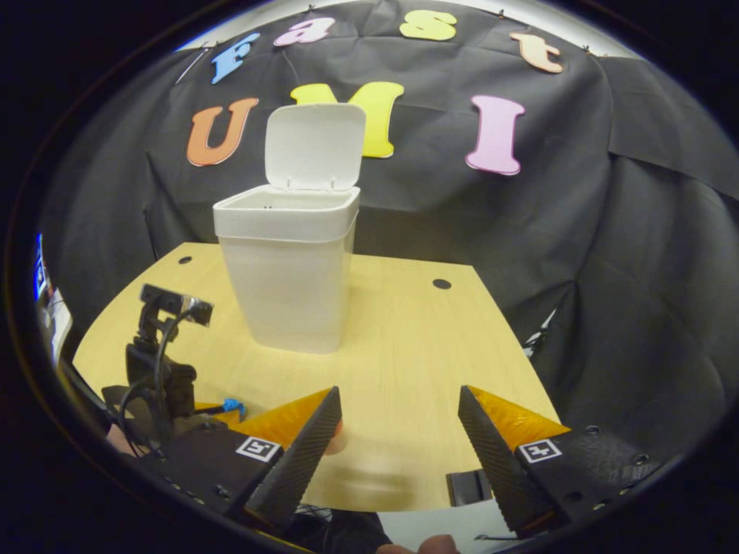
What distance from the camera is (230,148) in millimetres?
610

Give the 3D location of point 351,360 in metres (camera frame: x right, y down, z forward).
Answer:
(-0.034, 0.161, 0.400)

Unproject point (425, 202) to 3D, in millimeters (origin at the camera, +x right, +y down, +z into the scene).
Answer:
(151, -238, 652)

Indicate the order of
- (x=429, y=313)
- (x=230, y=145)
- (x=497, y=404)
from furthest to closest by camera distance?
(x=230, y=145)
(x=429, y=313)
(x=497, y=404)

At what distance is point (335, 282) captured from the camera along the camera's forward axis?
0.34 meters

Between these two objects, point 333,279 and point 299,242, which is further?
point 333,279

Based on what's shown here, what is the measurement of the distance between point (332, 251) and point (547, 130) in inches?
29.08

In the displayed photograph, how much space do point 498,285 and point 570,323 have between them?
1.096 feet

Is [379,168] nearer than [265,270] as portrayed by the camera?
No

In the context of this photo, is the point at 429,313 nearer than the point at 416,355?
No

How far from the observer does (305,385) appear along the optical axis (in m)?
0.34

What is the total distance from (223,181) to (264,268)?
0.61m

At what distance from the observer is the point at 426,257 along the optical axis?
0.76m

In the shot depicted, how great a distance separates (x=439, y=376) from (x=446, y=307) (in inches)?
8.72

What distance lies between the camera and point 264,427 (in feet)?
0.29

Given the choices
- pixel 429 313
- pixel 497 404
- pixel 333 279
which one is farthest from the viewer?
pixel 429 313

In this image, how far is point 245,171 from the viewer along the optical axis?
64.6cm

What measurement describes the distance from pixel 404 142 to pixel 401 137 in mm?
21

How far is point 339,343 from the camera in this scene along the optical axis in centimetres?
41.0

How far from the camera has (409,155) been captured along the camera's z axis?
598 mm

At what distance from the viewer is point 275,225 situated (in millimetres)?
279

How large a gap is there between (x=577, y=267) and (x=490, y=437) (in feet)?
2.83

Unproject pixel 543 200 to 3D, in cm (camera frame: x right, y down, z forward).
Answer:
(51.5, -27.4, 57.5)
